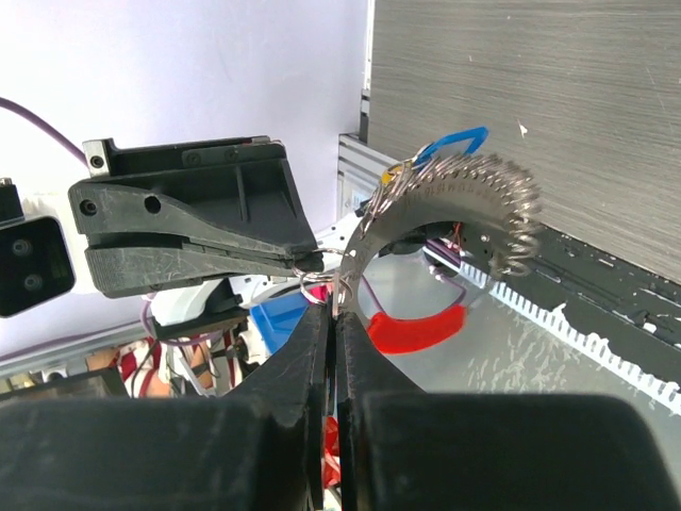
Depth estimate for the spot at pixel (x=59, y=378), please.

~30.7 in

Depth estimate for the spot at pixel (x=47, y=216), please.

~8.9 in

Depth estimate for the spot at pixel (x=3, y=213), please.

~8.5 in

